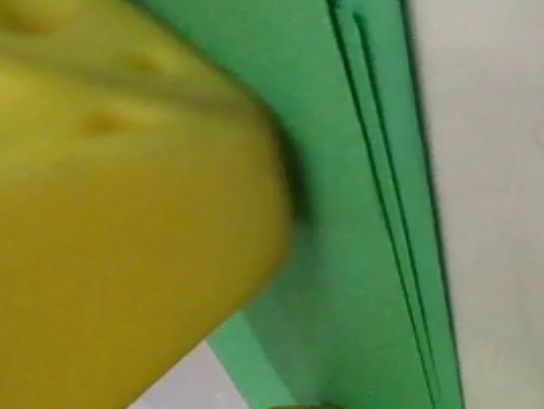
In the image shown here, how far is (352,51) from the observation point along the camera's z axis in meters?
0.066

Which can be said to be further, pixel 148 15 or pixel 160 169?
pixel 148 15

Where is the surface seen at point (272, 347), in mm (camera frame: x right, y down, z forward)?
(0, 17, 99)

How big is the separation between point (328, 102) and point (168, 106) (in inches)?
0.55

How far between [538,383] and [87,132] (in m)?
0.042

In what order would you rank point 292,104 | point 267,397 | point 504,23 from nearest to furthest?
point 504,23 → point 292,104 → point 267,397

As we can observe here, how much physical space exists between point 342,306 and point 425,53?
0.101ft

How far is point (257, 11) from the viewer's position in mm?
73

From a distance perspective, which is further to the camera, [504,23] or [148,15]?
[148,15]

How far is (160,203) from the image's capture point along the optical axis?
64 mm

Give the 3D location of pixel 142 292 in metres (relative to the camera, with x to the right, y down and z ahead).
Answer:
(-0.011, 0.007, 0.066)

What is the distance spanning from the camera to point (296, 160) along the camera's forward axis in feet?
0.254

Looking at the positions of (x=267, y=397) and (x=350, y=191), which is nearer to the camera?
(x=350, y=191)

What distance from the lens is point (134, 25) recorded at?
82 millimetres

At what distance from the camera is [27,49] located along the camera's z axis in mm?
71

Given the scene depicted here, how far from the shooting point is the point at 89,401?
0.220ft

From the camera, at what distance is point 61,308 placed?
6.2 cm

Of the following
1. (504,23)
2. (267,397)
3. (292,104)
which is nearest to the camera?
(504,23)

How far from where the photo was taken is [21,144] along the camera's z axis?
59 mm

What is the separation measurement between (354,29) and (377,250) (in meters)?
0.020

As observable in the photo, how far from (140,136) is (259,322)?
42 millimetres

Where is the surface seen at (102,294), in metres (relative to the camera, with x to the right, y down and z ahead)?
(-0.013, 0.007, 0.064)

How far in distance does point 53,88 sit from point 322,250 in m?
0.031
